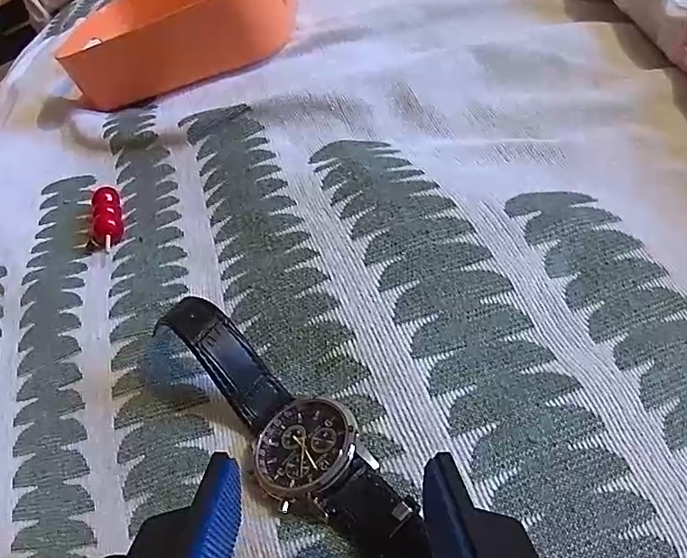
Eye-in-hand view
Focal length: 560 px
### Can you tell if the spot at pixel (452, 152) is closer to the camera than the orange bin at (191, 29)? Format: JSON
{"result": true}

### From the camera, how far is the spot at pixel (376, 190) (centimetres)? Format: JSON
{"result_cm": 25.9}

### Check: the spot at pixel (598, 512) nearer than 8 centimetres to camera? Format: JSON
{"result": false}

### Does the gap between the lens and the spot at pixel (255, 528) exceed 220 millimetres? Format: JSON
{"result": false}

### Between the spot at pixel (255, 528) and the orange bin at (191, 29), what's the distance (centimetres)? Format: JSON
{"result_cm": 34.0}

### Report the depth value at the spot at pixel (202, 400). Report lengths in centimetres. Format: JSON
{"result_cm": 21.3}

